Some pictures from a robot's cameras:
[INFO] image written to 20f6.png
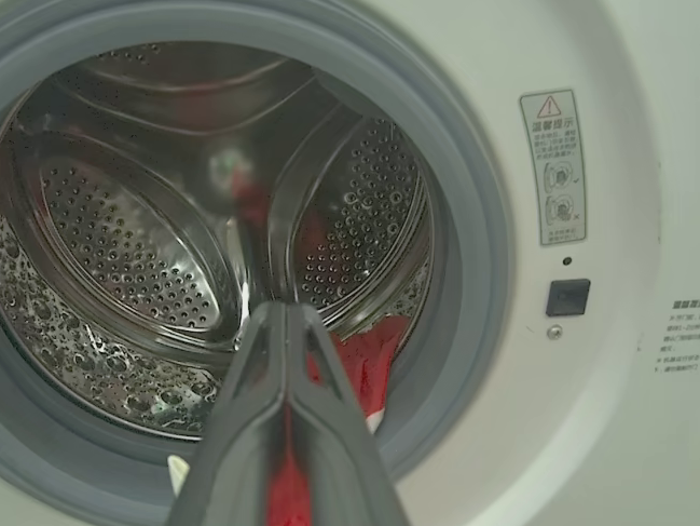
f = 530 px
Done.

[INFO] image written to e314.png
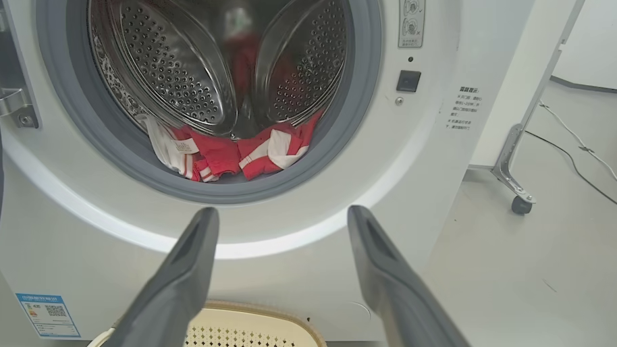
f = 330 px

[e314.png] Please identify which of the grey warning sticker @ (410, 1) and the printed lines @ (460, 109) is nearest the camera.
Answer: the grey warning sticker
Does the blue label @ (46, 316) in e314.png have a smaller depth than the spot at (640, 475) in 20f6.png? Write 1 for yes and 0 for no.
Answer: 0
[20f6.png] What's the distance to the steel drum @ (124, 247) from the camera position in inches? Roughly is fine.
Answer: 22 inches
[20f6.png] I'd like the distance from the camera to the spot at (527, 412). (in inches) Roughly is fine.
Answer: 13 inches
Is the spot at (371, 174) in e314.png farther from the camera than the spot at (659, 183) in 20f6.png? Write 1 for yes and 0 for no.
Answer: 1
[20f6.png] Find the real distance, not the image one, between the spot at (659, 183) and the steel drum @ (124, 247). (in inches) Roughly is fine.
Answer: 19 inches
